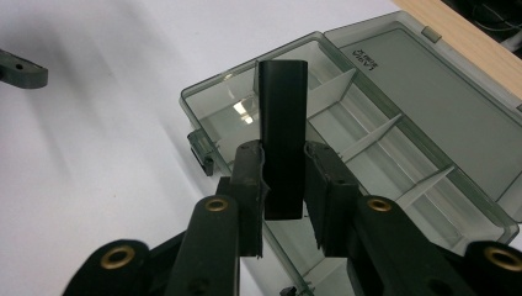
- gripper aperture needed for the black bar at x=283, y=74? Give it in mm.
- 15 mm
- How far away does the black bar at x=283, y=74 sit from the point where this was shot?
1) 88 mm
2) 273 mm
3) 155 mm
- 1
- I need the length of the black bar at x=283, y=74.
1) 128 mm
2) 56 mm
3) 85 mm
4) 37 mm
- 2
